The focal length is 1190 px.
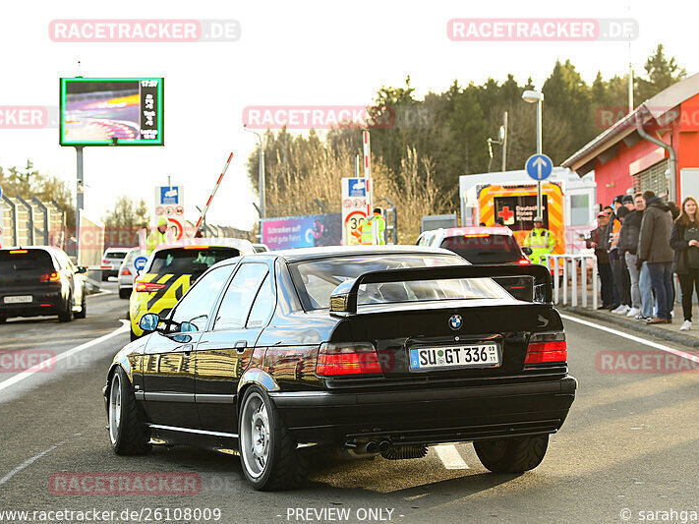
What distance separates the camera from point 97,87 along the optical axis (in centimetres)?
4711

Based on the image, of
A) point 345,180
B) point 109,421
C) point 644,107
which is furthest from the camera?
point 345,180

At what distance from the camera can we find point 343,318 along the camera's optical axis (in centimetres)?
628

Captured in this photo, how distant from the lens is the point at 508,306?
6.58m

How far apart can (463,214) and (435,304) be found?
3337 centimetres

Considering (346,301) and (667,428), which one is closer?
(346,301)

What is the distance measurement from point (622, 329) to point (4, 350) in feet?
30.7

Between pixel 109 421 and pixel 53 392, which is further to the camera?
pixel 53 392

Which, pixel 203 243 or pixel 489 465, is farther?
pixel 203 243

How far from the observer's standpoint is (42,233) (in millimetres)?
38798

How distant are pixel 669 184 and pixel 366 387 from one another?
2151 centimetres

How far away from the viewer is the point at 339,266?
23.6 feet

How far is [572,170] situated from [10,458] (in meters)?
35.7

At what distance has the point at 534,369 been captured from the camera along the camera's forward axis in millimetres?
6618

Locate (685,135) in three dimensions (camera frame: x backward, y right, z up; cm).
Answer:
(-2556, 718, 271)

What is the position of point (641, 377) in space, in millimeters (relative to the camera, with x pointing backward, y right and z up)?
(-12423, 3033, -1195)

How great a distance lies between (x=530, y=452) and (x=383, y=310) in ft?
4.58

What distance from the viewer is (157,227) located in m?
22.5

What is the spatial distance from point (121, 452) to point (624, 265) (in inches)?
571

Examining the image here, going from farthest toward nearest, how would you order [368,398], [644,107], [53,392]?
[644,107]
[53,392]
[368,398]

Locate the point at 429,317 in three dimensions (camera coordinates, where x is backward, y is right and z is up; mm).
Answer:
(-6375, 425, -294)

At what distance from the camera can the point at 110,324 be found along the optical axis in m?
23.2

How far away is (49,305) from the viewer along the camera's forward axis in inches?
947
